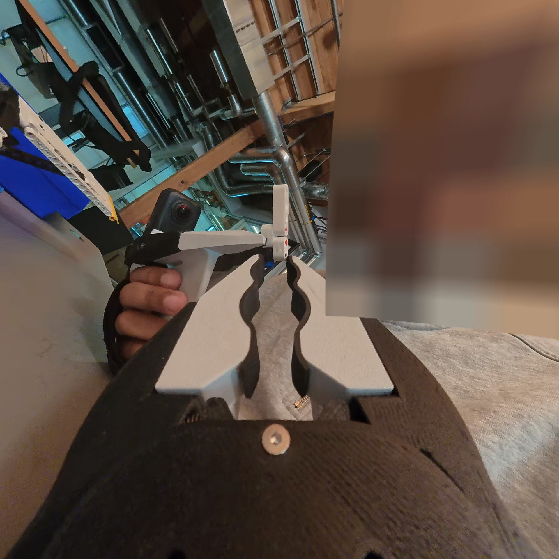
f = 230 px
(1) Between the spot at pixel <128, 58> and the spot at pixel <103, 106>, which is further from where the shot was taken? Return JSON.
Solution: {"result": "spot at pixel <128, 58>"}
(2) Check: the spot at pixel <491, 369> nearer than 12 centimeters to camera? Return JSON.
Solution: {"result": false}
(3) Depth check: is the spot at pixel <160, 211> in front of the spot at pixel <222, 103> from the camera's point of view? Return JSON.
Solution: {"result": true}
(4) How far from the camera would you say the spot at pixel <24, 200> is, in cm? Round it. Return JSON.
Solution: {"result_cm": 35}
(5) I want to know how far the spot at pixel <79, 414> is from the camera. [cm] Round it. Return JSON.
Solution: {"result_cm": 13}
